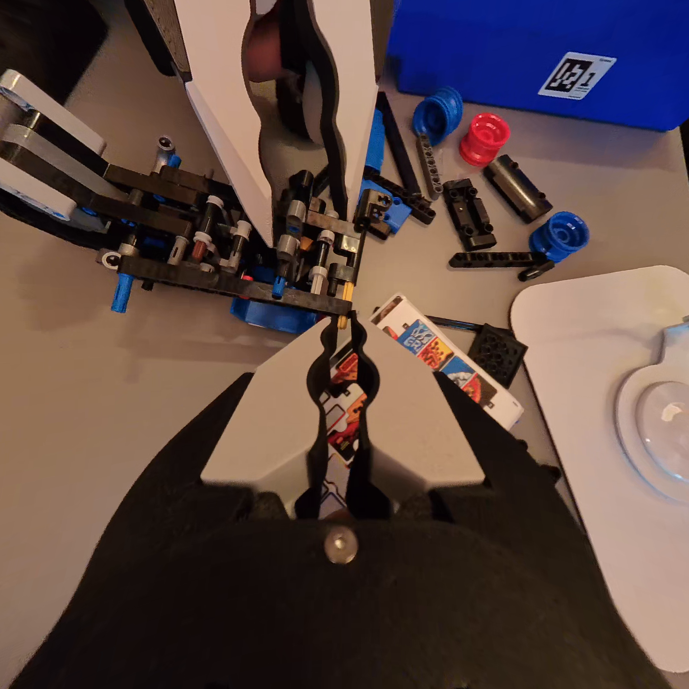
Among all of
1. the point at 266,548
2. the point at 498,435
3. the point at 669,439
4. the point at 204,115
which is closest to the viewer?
the point at 266,548

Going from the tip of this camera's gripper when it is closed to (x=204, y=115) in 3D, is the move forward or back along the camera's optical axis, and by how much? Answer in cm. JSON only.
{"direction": "back", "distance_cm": 4.3}

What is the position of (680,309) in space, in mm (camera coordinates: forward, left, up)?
(215, -250, 26)

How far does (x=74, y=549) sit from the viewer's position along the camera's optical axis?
0.455 feet

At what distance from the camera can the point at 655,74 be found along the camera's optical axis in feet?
0.732

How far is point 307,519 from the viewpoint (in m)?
0.154

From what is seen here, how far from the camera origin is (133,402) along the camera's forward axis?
0.159 metres

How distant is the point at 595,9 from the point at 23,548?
0.444 m

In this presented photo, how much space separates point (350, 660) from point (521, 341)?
0.658 ft

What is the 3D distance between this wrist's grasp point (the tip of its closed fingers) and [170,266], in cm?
8.3

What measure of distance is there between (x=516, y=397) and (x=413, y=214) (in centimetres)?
14.5

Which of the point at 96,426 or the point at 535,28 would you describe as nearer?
the point at 96,426

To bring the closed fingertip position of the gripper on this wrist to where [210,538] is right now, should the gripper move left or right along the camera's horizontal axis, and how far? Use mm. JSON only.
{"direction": "left", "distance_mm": 24}

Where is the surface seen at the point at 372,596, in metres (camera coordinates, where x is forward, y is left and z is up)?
(0.044, -0.004, -0.038)

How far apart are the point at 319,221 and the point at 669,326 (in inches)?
9.92

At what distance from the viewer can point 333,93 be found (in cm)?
12.3

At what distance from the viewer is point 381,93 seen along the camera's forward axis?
229mm

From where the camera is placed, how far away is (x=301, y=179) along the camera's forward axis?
13.9 cm

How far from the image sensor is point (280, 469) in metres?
0.065

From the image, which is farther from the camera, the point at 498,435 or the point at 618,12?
the point at 618,12

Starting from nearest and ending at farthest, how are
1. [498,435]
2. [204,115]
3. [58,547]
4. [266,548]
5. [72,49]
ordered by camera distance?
1. [266,548]
2. [498,435]
3. [204,115]
4. [58,547]
5. [72,49]

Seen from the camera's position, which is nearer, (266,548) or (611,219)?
(266,548)

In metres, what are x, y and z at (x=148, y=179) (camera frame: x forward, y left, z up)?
(0.132, 0.089, 0.075)

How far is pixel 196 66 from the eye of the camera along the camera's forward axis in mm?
101

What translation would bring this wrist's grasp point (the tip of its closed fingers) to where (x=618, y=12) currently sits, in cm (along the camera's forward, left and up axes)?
(3.5, -17.7, 20.0)

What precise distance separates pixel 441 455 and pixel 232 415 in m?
0.055

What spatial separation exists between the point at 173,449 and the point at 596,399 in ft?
0.782
